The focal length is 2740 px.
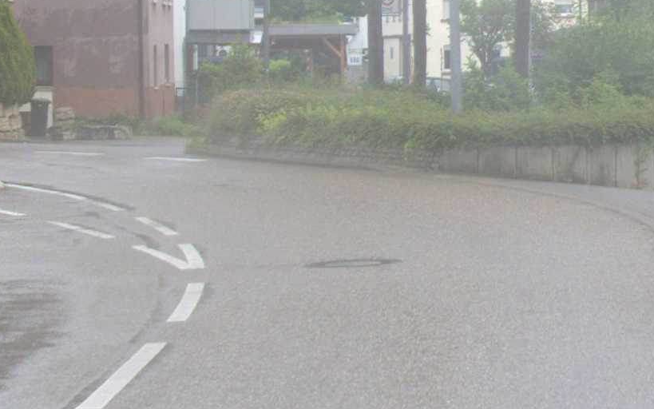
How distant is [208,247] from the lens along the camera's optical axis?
23944mm

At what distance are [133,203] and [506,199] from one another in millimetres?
4274

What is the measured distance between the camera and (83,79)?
238 ft

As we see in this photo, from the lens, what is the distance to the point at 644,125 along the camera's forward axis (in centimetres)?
3629

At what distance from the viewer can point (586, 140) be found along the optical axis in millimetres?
35798

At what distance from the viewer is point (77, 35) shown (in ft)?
237

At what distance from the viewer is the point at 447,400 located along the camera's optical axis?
12574 mm

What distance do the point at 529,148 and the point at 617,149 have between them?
1325mm

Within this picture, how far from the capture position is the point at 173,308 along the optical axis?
1813 cm

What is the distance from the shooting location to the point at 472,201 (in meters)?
29.1

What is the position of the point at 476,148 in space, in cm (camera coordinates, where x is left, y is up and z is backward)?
(-195, 73, -3566)

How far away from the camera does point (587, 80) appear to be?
3982 cm

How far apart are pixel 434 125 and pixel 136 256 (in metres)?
14.0

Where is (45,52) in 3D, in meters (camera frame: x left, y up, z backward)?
(6.38, 3.45, -62.52)

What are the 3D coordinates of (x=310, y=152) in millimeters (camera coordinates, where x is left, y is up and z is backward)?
(244, 737, -39288)

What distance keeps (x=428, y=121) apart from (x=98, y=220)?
389 inches
